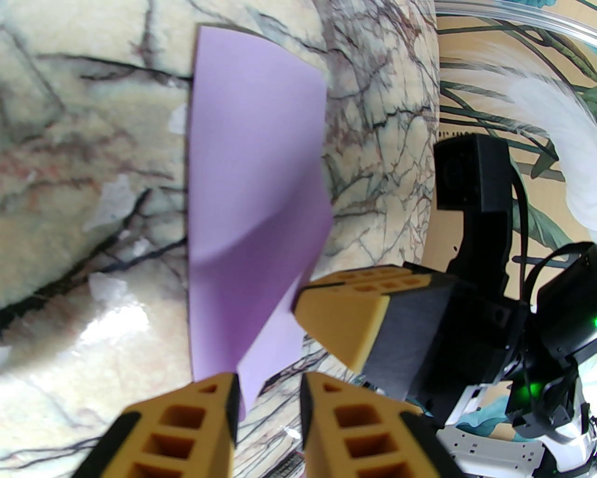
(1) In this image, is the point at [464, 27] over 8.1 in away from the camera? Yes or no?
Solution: yes
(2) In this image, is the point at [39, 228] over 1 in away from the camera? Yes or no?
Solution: yes
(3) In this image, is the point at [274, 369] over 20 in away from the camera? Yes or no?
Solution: no
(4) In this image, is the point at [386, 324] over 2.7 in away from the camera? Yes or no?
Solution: yes
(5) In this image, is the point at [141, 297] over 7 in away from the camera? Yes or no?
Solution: no
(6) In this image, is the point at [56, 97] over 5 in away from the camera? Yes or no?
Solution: no
